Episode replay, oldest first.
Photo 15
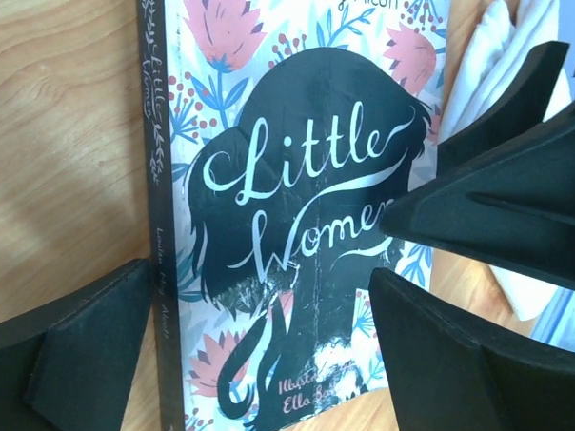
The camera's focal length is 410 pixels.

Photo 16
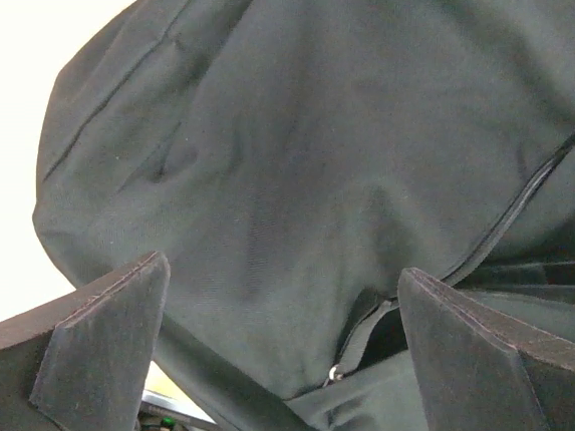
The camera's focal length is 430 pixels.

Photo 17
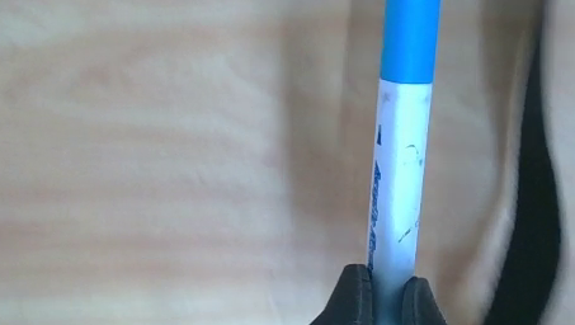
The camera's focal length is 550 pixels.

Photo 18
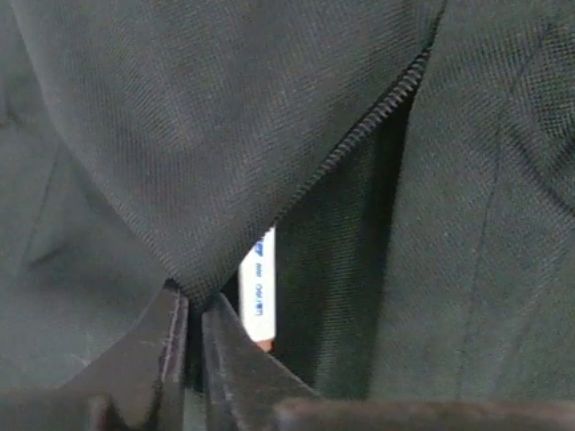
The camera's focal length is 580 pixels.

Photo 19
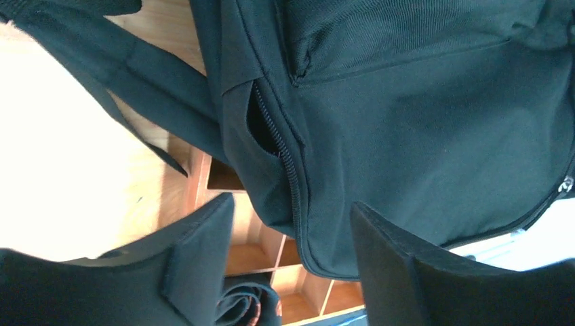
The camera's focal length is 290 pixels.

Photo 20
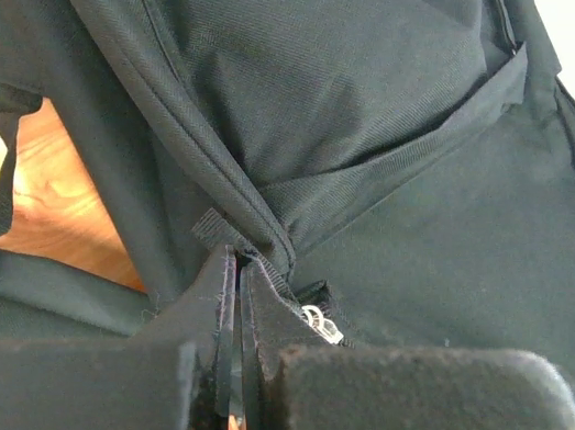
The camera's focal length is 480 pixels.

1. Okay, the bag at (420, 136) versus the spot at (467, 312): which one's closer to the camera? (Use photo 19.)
spot at (467, 312)
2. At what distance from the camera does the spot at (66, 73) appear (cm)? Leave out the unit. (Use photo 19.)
19.7
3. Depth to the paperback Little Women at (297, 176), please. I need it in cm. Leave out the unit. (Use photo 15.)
15.5
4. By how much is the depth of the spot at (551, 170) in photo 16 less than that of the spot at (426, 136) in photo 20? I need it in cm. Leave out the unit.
6.9
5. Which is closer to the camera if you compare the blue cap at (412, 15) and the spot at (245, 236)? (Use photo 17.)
blue cap at (412, 15)
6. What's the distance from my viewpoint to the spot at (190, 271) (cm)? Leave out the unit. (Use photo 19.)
8.4
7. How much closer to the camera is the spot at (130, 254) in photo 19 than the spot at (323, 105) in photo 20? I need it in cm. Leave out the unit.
15.1
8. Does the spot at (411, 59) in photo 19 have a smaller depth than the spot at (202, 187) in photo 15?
No.
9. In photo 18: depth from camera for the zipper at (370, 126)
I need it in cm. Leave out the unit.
13.5
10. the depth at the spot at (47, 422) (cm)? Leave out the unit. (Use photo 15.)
7.4
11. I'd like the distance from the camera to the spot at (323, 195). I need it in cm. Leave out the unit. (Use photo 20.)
23.5
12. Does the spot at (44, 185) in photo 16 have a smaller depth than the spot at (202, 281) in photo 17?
No.
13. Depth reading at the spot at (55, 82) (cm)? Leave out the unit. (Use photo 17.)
16.3
